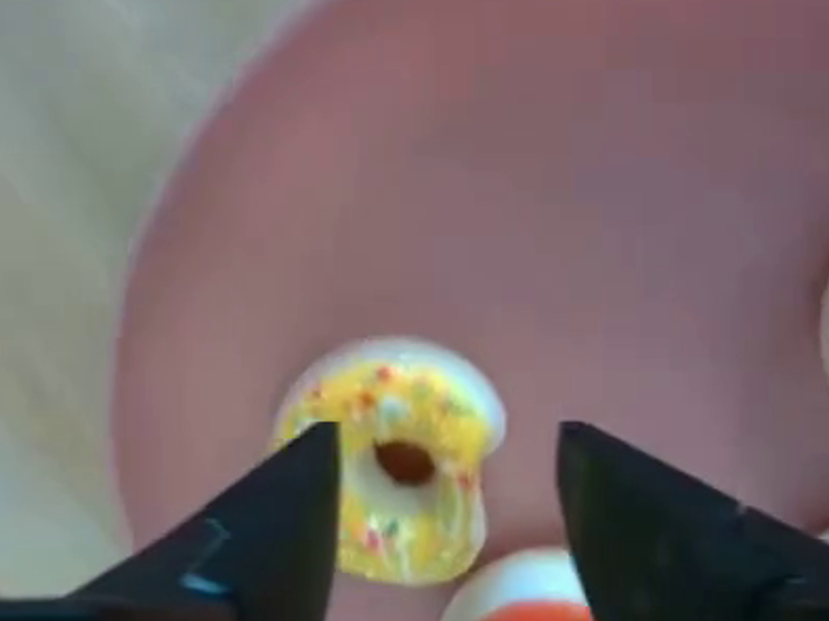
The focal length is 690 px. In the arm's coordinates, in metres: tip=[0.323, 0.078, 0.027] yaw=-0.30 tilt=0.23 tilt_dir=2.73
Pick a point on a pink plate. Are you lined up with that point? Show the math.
Pink plate: pixel (548, 168)
Spot straight below the gripper: (483, 401)
Gap right in the image ≈ 0.009 m
Gap up in the image ≈ 0.043 m
Image right, in the arm's axes = (cos(yaw), sin(yaw)) = (cos(-0.30), sin(-0.30)) = (0.955, -0.296)
Image up, in the arm's axes = (-sin(yaw), cos(yaw)) = (0.296, 0.955)
Move = gap right · image right + gap up · image up = 0.009 · (0.955, -0.296) + 0.043 · (0.296, 0.955) = (0.021, 0.038) m
New position = tip + move = (0.323, 0.078) + (0.021, 0.038) = (0.344, 0.116) m
Length of the move = √(0.021² + 0.038²) = 0.043 m
Lined up (within 0.02 m)? 0.043 ≥ 0.02, so no
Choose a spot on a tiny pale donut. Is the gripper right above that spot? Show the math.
Tiny pale donut: pixel (412, 401)
Spot straight below the gripper: (483, 401)
Gap right in the image ≈ -0.013 m
Gap up in the image ≈ 0.000 m
Image right, in the arm's axes = (cos(yaw), sin(yaw)) = (cos(-0.30), sin(-0.30)) = (0.955, -0.296)
Image up, in the arm's axes = (-sin(yaw), cos(yaw)) = (0.296, 0.955)
Move = gap right · image right + gap up · image up = -0.013 · (0.955, -0.296) + 0.000 · (0.296, 0.955) = (-0.012, 0.004) m
New position = tip + move = (0.323, 0.078) + (-0.012, 0.004) = (0.311, 0.082) m
Length of the move = √((-0.012)² + 0.004²) = 0.013 m
Lined up (within 0.02 m)? 0.013 < 0.02, so yes
